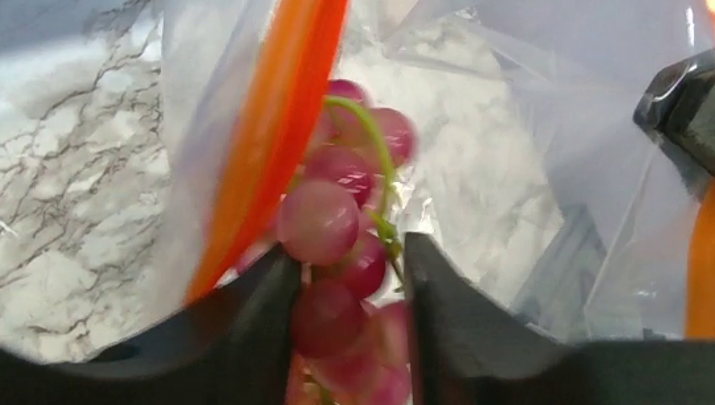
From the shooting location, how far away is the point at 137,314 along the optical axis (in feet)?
1.07

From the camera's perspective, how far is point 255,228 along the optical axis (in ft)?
0.44

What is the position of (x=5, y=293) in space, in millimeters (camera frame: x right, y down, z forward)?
(-169, 44, 282)

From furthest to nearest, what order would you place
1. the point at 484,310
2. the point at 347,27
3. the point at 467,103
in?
1. the point at 467,103
2. the point at 347,27
3. the point at 484,310

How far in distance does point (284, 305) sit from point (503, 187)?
55.5cm

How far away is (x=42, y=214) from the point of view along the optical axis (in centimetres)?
30.0

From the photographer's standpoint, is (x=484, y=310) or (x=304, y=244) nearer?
(x=484, y=310)

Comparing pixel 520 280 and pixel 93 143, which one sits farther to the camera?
pixel 520 280

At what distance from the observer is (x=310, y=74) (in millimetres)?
123

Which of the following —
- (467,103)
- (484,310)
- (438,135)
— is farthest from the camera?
(467,103)

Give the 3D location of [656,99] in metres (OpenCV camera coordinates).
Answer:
(0.061, -0.021, 0.113)

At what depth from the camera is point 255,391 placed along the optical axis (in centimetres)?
10.1

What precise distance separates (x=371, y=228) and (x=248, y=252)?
0.098 feet

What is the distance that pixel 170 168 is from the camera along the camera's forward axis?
0.36 metres

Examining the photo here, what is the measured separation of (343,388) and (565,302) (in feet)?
2.05

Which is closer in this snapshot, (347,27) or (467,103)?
(347,27)

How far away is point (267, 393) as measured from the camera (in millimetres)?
112

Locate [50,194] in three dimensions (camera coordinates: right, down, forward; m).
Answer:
(-0.161, -0.004, 0.305)

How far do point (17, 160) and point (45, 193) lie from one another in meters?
0.02

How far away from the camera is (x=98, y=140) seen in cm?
32.8

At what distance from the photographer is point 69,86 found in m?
0.32

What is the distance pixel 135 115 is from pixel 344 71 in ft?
0.65

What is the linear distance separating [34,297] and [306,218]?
226mm
